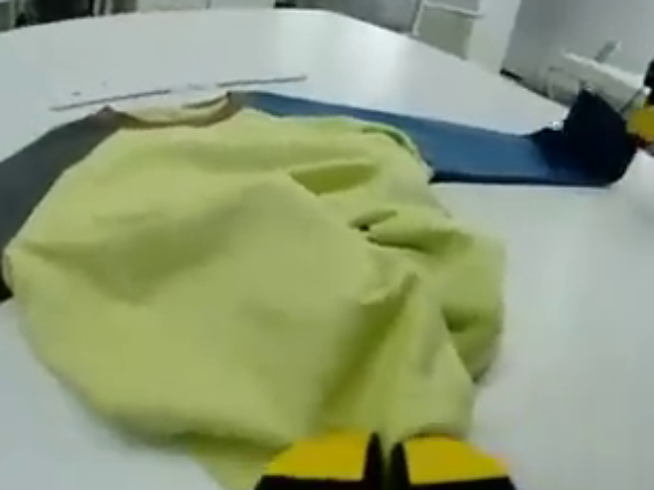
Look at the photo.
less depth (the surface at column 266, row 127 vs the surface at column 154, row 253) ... the surface at column 154, row 253
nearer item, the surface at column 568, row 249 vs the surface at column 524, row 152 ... the surface at column 568, row 249
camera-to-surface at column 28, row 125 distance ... 12.8 in
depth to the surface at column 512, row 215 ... 12.3 in
